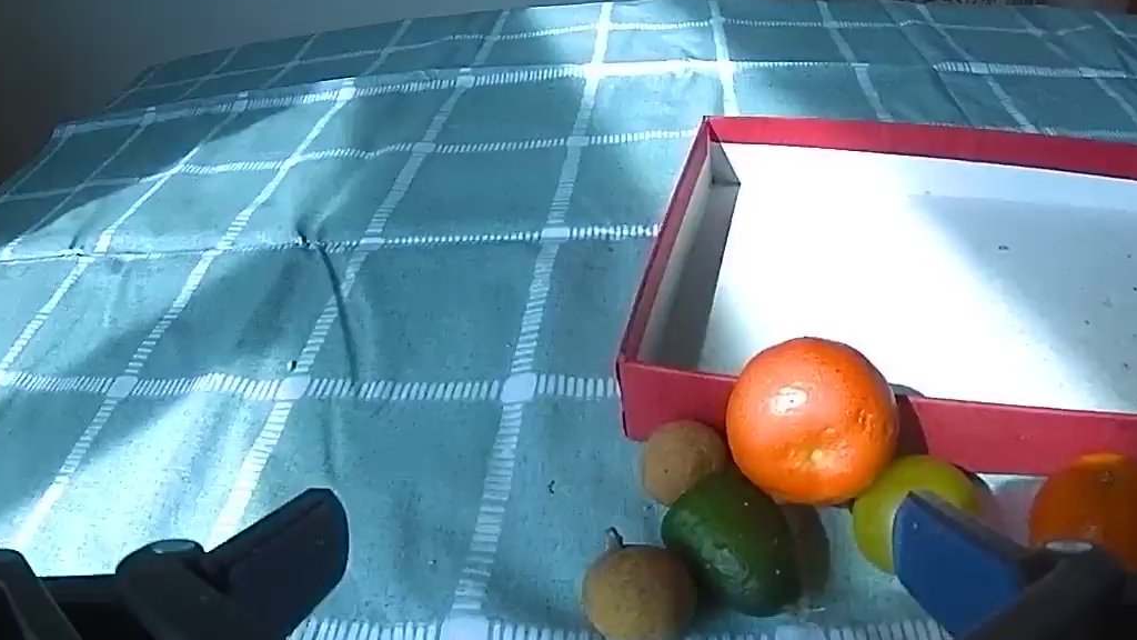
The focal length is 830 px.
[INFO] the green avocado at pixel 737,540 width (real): 1.1 inches.
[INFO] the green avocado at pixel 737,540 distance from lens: 8.0 inches.
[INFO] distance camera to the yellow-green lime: 8.2 inches.
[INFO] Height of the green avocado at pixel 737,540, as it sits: 1.1 inches.
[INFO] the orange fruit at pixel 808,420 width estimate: 1.8 inches.
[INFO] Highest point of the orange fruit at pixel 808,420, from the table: 2.4 inches.
